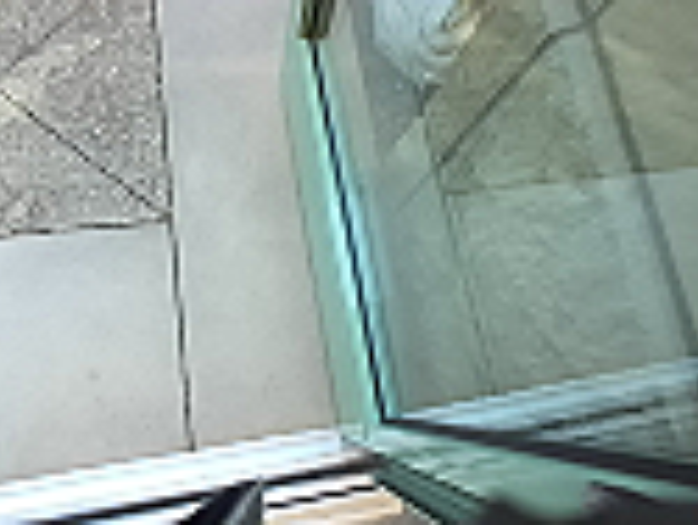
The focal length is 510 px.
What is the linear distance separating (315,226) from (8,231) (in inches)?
25.78

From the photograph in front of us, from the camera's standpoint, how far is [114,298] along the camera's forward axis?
3.605 feet

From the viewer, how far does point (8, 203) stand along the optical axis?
1.098 meters

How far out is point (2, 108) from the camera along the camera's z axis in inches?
45.18

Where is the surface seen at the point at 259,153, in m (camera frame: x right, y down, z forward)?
(-0.216, -0.264, 1.225)

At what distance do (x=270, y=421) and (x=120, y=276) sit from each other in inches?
17.97

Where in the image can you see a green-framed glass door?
(371, 421)

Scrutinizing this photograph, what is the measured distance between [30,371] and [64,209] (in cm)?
34.8

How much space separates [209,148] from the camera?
120.7cm

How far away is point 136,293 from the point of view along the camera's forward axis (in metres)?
1.107

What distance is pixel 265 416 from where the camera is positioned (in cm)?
108.1

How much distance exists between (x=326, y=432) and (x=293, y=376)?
0.140 metres

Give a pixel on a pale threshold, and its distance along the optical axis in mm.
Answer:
(97, 466), 995 mm

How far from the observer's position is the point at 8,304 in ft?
3.482

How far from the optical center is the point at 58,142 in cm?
114.9

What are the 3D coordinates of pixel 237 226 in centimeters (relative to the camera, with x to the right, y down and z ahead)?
(-25.7, -8.4, 117.0)
